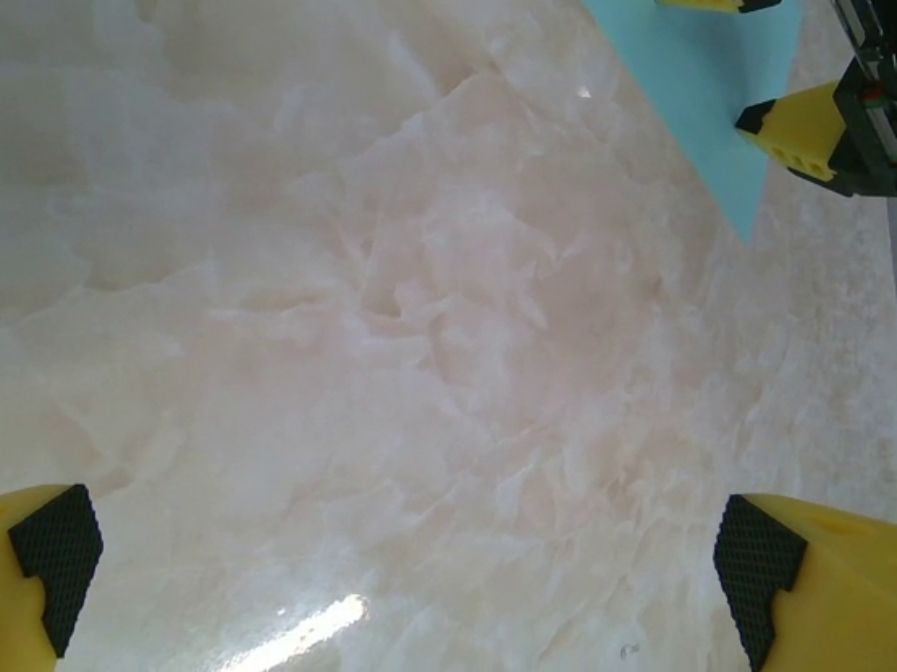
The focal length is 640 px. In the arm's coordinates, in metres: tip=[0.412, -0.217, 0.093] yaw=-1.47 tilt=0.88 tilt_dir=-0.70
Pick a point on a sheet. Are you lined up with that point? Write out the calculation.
Sheet: at (669, 78)
Spot straight below the gripper: (196, 459)
Offset right in the picture ≈ 0.223 m
Offset up in the picture ≈ 0.160 m
Picture right, in the arm's axes = (cos(yaw), sin(yaw)) = (cos(-1.47), sin(-1.47)) = (0.101, -0.995)
Picture up, in the arm's axes = (-sin(yaw), cos(yaw)) = (0.995, 0.101)
Move = offset right × picture right + offset up × picture up = 0.223 × (0.101, -0.995) + 0.160 × (0.995, 0.101) = (0.182, -0.206) m
New position = tip + move = (0.412, -0.217) + (0.182, -0.206) = (0.594, -0.423) m
Distance to move = √(0.182² + (-0.206)²) = 0.275 m
Lined up (within 0.02 m)? 0.275 ≥ 0.02, so no
